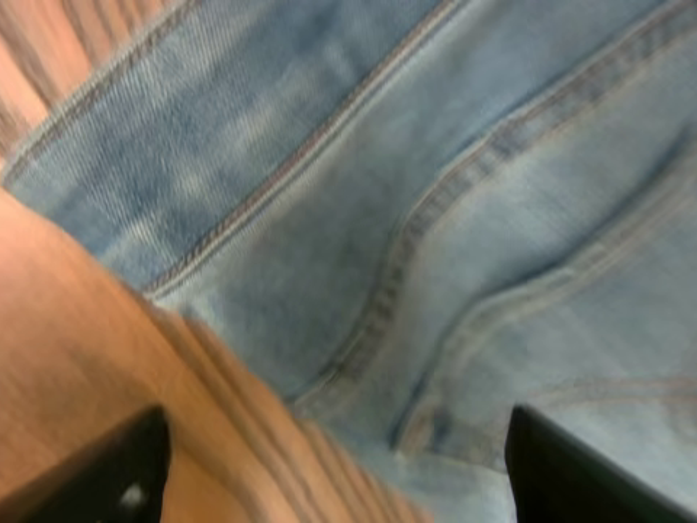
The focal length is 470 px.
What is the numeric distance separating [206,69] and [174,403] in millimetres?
115

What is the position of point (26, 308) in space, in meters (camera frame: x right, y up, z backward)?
(-0.107, -0.016, -0.154)

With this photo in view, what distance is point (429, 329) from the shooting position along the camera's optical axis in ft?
0.529

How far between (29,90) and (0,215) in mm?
40

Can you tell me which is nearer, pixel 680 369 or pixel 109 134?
pixel 109 134

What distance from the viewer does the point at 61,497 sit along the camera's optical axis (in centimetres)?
6.1

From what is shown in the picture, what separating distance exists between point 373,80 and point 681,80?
0.098m

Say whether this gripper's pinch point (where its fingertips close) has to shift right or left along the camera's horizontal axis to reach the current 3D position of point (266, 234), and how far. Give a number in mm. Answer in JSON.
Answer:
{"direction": "left", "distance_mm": 24}

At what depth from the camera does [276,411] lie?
0.175 m

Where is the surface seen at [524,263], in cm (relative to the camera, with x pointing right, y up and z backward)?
(5.9, -0.1, -15.9)

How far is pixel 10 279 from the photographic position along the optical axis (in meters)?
0.150

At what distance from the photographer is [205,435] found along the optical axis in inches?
6.90

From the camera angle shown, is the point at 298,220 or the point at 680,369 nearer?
the point at 298,220

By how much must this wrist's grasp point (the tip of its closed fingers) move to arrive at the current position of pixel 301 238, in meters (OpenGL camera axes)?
(-0.013, 0.041, -0.055)

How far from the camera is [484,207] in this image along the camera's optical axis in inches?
5.98

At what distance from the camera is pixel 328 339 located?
0.161 m

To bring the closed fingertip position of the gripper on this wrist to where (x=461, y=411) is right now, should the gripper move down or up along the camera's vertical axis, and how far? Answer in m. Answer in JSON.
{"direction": "down", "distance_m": 0.021}

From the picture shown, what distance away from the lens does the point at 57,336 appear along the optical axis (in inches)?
6.21

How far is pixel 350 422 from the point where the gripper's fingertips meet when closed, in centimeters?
8.2

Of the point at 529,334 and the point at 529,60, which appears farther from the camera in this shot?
the point at 529,334

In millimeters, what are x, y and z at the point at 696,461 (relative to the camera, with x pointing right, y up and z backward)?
(141, -81, -191)

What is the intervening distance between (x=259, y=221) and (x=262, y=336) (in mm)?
40

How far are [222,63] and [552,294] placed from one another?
5.09 inches

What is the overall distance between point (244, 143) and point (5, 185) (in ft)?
0.246

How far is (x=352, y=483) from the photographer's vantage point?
7.47 inches
